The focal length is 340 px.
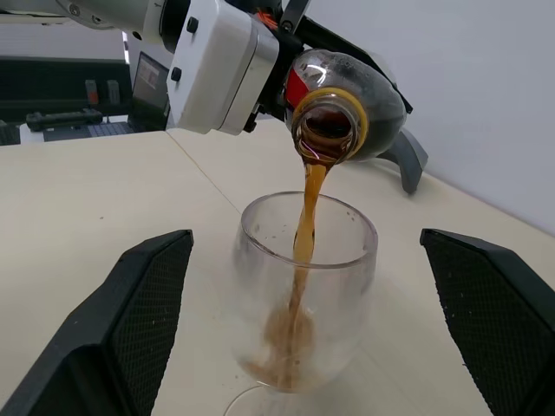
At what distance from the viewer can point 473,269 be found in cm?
7.8

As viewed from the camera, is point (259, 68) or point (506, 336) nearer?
point (506, 336)

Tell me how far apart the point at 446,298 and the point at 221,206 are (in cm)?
40.4

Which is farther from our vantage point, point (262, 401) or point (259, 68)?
point (262, 401)

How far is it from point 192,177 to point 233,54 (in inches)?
16.66

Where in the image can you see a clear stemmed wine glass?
(304, 295)

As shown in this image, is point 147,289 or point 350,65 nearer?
point 147,289

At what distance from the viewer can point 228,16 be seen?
0.404ft

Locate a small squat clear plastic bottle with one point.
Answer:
[348,104]

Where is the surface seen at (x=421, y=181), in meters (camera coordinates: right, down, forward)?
(0.267, -0.054, 0.629)

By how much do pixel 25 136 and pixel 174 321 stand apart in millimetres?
1001

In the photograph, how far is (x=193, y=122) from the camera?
0.146 m

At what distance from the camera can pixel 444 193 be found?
60.2cm

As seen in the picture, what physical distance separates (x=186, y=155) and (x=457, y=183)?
0.497m

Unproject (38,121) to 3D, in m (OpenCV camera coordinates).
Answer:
(-0.628, -0.235, 0.878)

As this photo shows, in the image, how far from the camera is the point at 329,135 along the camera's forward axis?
0.134m

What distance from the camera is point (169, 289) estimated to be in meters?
0.083

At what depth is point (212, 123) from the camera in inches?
5.85

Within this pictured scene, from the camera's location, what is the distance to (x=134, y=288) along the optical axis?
0.066m
